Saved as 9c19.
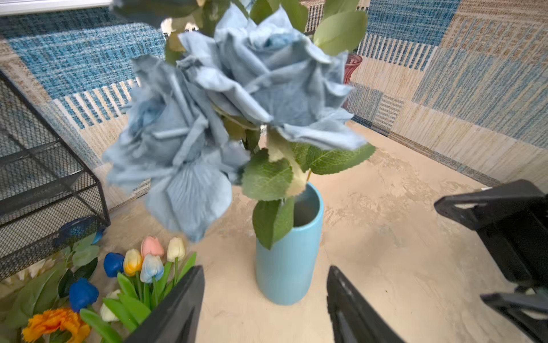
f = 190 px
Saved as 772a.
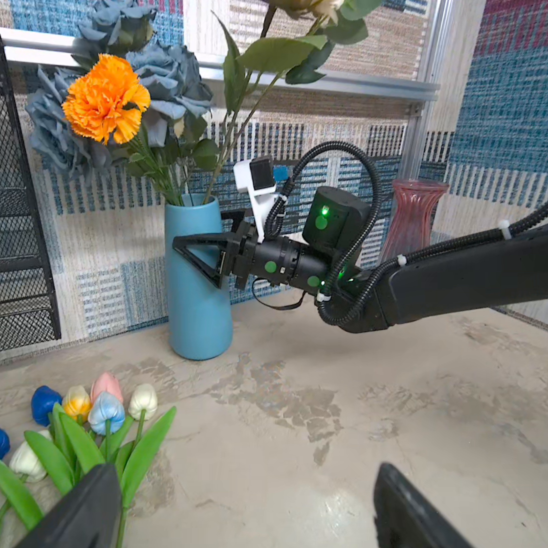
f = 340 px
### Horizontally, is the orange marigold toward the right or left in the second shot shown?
left

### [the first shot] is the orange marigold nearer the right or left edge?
left

